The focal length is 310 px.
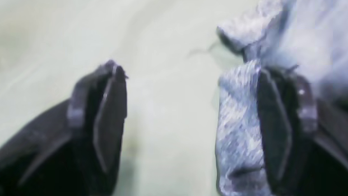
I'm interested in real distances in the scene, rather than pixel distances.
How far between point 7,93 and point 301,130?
0.22 metres

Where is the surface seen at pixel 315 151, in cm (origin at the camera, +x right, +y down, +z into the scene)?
(3.4, 1.3, 7.1)

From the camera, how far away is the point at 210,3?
285mm

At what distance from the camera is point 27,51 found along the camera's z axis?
0.25 m

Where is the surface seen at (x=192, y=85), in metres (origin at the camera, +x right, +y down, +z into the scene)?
(0.015, -0.010, 0.244)

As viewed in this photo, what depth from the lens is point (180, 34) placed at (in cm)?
26.6

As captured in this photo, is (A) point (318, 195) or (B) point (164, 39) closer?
(A) point (318, 195)

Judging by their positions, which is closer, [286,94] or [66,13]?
[286,94]

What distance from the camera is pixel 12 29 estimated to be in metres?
0.26

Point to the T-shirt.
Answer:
(336, 16)

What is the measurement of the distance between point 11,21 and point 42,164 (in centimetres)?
23.6

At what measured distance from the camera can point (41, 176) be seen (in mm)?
71

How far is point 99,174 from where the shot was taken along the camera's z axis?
0.274ft

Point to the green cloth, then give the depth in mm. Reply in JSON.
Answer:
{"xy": [0, 16], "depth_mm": 269}

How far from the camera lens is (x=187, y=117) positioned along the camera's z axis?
0.755 ft

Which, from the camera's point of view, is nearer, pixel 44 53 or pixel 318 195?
pixel 318 195

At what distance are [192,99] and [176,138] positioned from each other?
1.35 inches

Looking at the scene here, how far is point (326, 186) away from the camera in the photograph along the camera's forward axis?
0.226 ft
